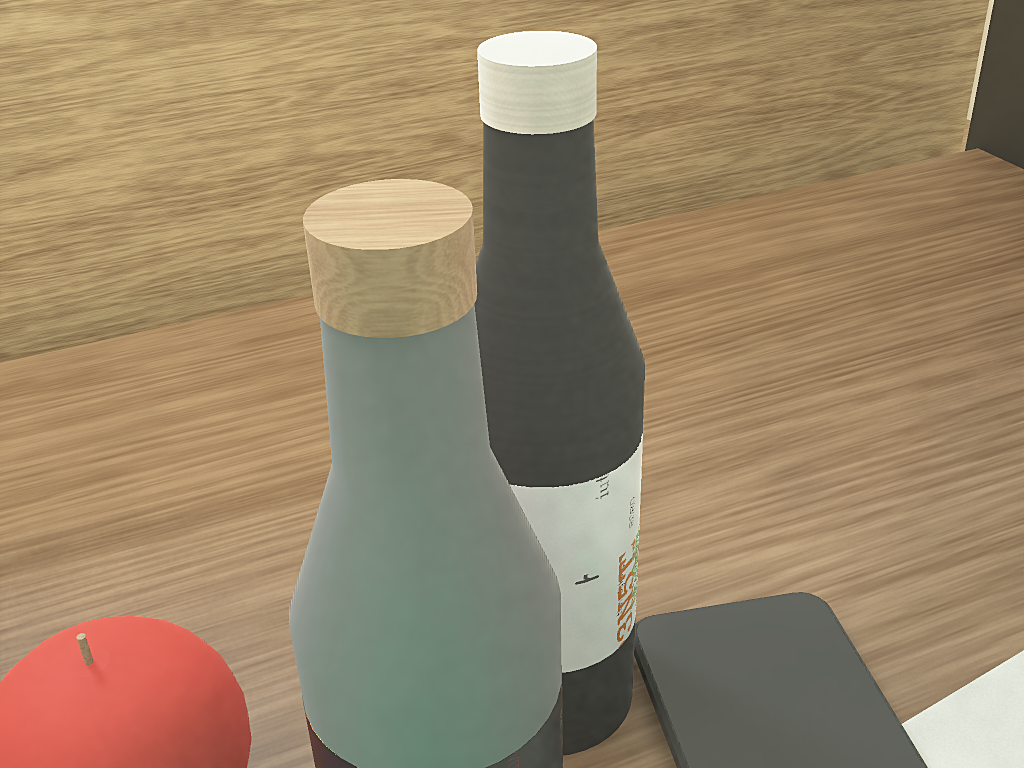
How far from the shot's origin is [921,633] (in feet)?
1.408

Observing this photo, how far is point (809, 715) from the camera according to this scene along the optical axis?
38.6 cm

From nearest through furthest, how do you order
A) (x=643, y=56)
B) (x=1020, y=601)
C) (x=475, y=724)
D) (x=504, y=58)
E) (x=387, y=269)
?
(x=387, y=269) → (x=475, y=724) → (x=504, y=58) → (x=1020, y=601) → (x=643, y=56)

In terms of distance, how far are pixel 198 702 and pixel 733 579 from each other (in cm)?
21.9

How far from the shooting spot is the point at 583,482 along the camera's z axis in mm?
326

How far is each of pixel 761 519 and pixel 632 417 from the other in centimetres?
18.1

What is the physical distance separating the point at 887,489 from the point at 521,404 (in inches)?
9.97

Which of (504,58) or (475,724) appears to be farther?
(504,58)

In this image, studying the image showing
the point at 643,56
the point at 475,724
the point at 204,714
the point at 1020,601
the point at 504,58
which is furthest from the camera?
the point at 643,56

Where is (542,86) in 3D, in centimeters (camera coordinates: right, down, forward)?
(0.7, -7.2, 27.7)

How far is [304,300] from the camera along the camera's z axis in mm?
665

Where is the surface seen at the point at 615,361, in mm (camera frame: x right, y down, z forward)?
(29, -6, 317)

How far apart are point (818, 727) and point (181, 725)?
20.5 cm

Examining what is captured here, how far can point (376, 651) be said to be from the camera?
226 mm

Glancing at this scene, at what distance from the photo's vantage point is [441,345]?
0.204 metres

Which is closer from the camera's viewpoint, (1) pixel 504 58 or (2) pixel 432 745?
(2) pixel 432 745

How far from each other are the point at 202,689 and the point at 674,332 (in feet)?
1.171

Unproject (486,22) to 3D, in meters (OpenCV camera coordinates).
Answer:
(-0.015, -0.212, 0.670)

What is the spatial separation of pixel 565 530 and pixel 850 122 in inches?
22.83

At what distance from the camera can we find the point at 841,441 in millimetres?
533

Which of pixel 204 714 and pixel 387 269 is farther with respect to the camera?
pixel 204 714

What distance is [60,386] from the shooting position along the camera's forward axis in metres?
0.594

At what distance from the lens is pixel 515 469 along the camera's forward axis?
32.3 cm
